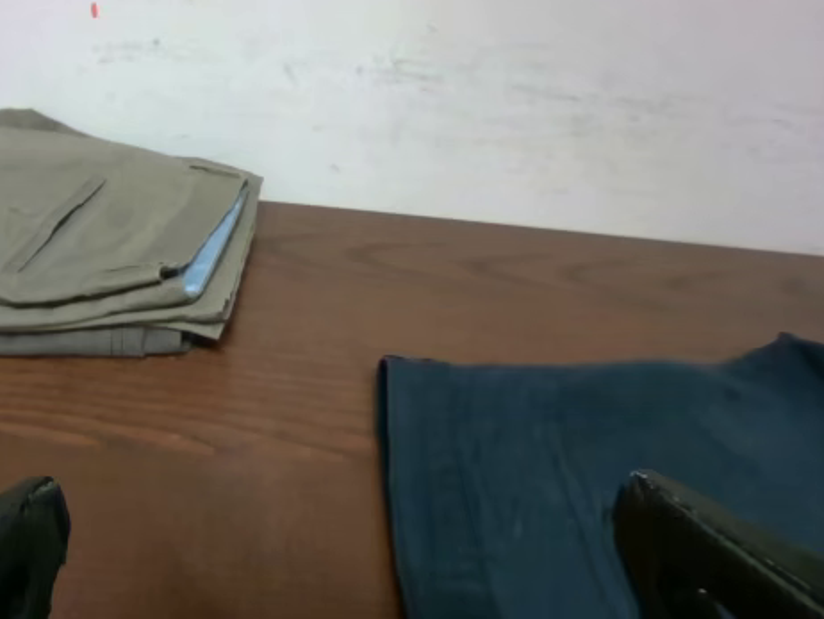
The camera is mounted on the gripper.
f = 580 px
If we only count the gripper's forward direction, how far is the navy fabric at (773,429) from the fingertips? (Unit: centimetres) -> It's 23.1 centimetres.
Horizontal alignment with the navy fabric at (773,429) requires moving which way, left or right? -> Right.
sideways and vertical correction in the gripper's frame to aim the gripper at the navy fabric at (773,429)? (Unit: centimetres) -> It's 28.3 centimetres to the right and 17.0 centimetres down in the gripper's frame.
